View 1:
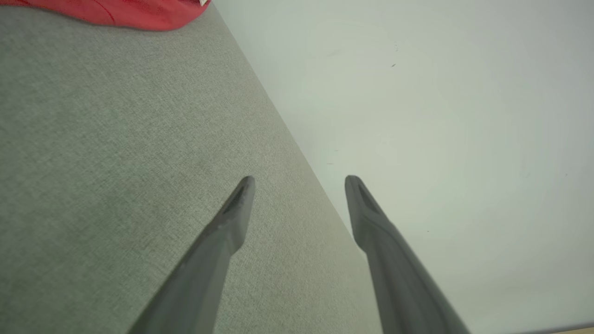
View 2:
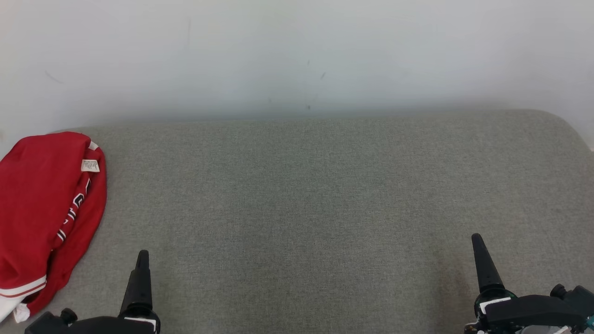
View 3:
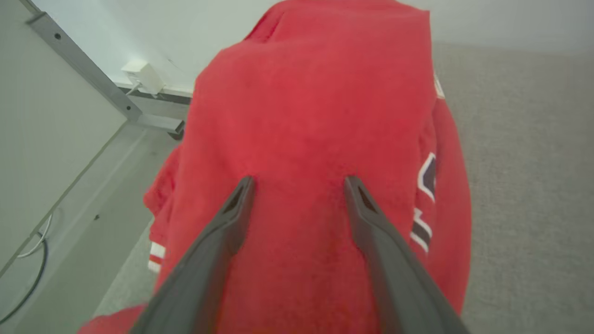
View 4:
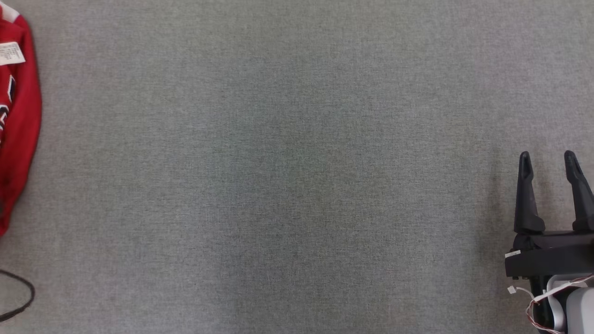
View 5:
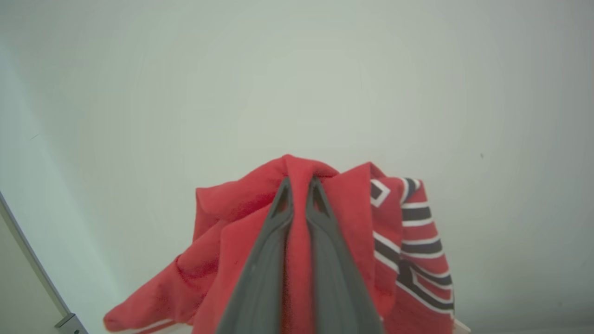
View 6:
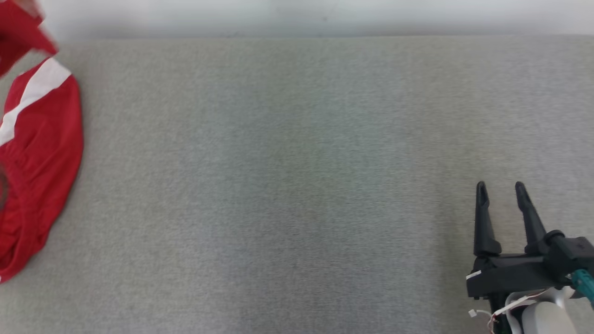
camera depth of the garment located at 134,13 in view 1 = 7.0 inches.
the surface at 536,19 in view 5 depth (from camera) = 13.2 inches.
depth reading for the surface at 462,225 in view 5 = 16.4 inches.
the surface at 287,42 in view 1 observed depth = 20.4 inches.
